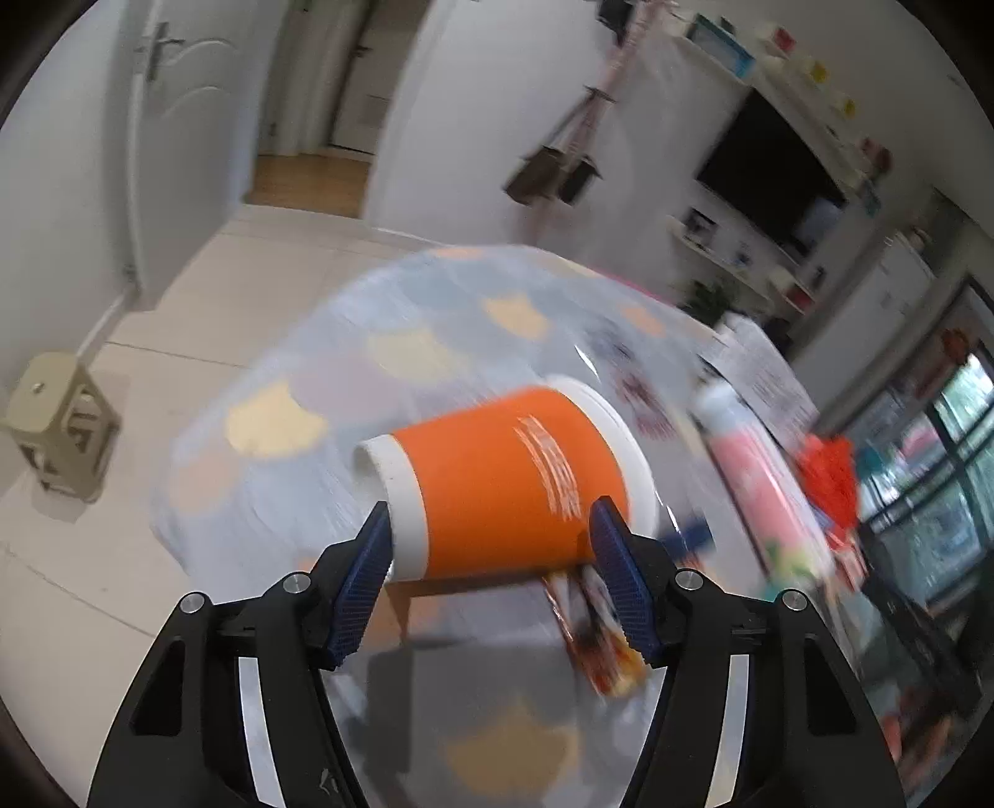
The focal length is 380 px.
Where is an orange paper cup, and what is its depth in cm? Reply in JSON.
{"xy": [495, 486], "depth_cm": 12.5}
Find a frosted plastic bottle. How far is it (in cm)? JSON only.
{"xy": [788, 539], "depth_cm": 19.2}
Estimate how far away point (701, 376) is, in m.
0.332
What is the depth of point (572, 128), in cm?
113.8
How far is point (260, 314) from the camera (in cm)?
116.2
